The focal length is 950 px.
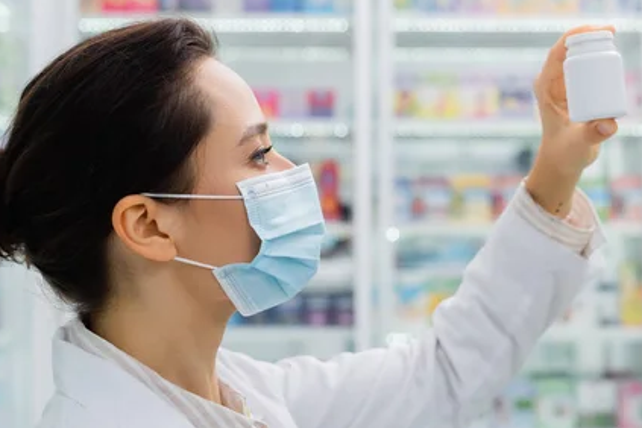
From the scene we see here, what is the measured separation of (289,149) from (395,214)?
51cm

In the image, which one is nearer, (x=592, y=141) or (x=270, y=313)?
(x=592, y=141)

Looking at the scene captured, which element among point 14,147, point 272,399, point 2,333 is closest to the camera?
point 14,147

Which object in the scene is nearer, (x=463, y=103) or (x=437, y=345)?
(x=437, y=345)

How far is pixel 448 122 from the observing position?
11.9 feet

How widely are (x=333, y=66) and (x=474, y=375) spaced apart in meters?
2.69

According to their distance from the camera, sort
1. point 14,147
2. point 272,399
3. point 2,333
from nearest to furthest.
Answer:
point 14,147 → point 272,399 → point 2,333

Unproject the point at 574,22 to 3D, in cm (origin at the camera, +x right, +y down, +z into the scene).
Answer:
(98, -74, 362)

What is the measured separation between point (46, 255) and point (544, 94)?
696 millimetres

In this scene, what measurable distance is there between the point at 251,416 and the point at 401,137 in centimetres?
272

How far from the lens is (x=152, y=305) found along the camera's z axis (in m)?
1.16

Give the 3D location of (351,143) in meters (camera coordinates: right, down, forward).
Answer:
(0.12, -0.29, 3.87)

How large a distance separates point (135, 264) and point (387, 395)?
48 cm

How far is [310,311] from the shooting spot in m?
3.77

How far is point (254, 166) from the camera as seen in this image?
118cm

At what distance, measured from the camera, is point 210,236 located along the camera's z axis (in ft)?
3.85

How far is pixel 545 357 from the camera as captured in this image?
12.8ft

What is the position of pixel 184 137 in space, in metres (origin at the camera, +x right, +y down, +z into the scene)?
(-0.16, -0.09, 1.11)

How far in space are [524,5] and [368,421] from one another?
8.52 feet

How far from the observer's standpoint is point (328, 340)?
12.5ft

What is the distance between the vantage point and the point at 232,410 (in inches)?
48.3

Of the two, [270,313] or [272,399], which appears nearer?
[272,399]

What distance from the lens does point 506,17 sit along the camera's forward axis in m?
3.64
